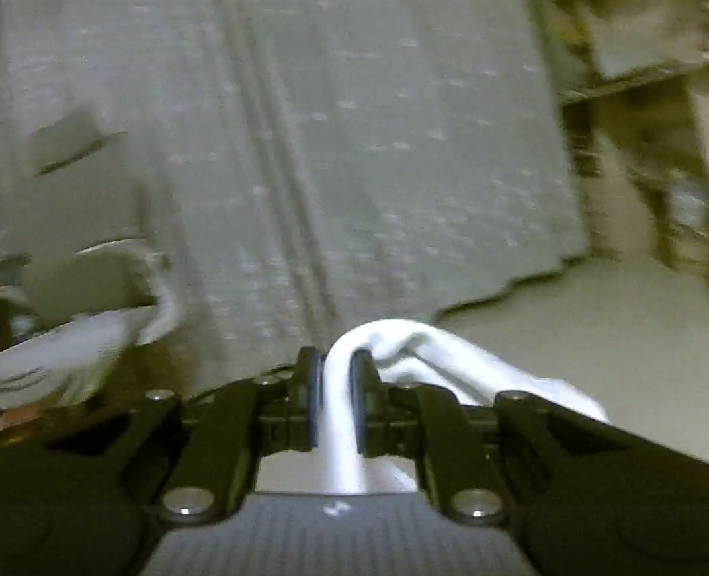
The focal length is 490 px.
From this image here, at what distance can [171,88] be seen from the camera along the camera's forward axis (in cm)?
151.8

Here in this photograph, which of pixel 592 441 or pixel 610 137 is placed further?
pixel 610 137

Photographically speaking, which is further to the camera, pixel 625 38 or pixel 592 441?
pixel 625 38

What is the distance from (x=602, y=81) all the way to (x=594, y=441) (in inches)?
82.85

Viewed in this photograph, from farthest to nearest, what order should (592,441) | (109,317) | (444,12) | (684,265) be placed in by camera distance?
(444,12)
(684,265)
(109,317)
(592,441)

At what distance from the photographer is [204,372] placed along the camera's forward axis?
166.6 cm

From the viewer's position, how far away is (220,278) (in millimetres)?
1643

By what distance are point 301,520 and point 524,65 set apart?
205.3cm

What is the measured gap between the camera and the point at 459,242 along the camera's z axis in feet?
5.836

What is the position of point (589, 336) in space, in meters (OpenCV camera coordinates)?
(0.687, 0.154, 1.318)

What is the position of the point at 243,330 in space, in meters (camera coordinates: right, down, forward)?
(-0.383, 0.153, 1.679)

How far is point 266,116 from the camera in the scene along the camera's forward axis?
5.171ft

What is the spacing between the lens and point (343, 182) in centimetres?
167.3

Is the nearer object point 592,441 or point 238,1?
point 592,441

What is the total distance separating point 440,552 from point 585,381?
4.030ft

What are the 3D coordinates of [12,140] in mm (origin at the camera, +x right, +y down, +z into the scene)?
(-1257, -515, 1423)

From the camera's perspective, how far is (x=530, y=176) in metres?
1.807

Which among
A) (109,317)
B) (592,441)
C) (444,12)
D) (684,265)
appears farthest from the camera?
(444,12)

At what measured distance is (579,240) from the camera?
1880mm

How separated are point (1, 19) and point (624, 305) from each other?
2.499 meters

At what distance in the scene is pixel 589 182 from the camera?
1.809m

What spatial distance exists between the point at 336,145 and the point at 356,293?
52.4cm

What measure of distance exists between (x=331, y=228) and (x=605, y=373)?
100.7cm
